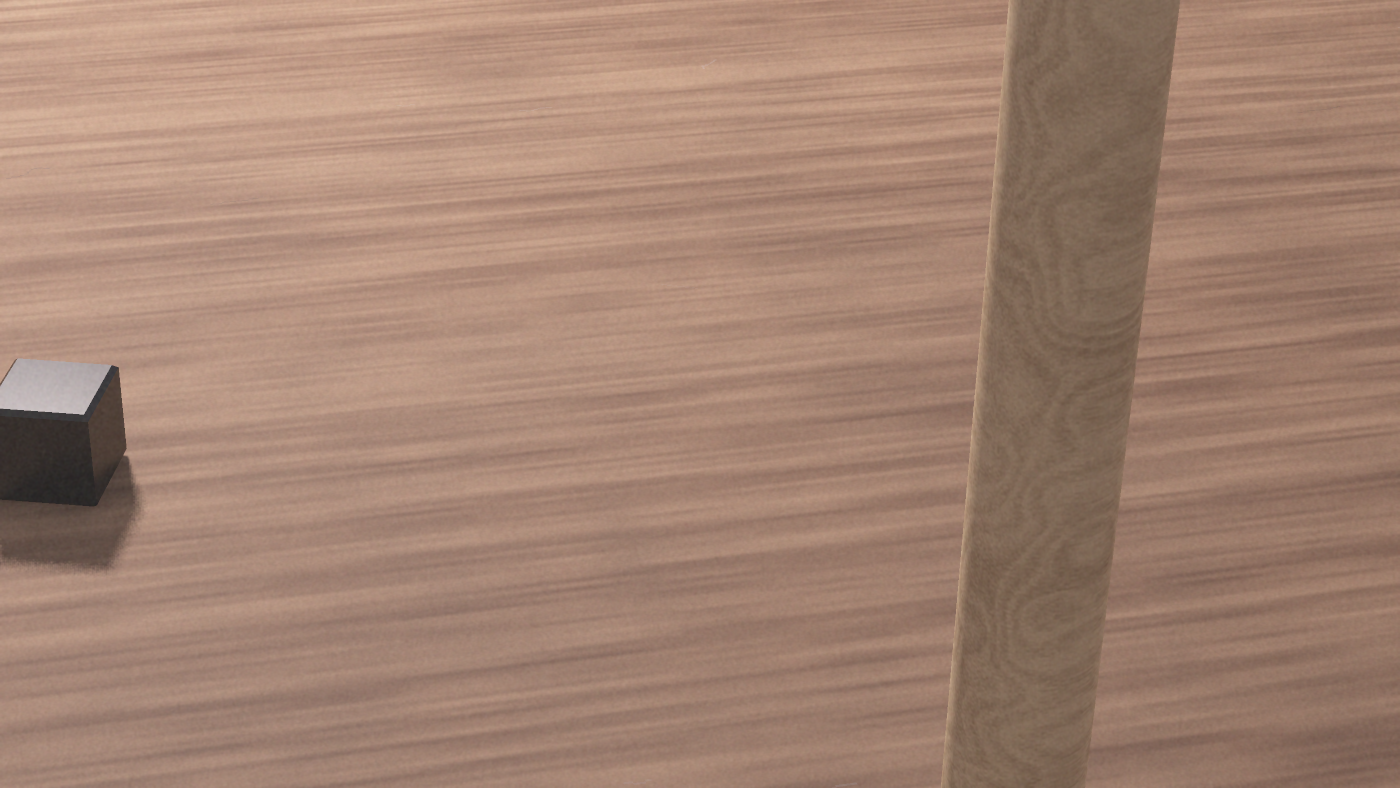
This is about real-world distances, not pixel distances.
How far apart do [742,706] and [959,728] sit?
0.650ft

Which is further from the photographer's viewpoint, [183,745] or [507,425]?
[507,425]

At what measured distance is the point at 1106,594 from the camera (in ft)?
1.399

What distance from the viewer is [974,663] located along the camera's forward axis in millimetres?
430

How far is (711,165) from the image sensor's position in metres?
0.876

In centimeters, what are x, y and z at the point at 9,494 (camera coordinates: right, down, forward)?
(-17.5, 2.6, 69.8)

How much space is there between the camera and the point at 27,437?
0.688 metres

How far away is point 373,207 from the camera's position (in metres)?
0.845

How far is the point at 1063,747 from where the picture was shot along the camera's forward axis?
0.435 m

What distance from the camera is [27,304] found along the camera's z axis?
78.8 centimetres

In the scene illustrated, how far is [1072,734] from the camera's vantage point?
0.435 meters

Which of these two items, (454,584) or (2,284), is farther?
(2,284)

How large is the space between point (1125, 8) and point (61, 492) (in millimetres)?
401

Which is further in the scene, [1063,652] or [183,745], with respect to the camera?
[183,745]

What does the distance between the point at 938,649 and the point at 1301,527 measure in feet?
0.368

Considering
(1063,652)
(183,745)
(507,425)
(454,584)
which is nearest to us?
(1063,652)

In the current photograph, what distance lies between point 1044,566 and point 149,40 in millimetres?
605

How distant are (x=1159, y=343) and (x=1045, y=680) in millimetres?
370

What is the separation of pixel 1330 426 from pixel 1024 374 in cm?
36.8

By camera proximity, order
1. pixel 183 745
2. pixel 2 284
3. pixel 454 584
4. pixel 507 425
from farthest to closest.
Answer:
pixel 2 284, pixel 507 425, pixel 454 584, pixel 183 745

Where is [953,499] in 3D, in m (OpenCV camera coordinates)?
(0.066, 0.027, 0.711)

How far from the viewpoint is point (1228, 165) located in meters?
0.885

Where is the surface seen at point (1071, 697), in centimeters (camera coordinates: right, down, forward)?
(5.8, 4.7, 43.0)
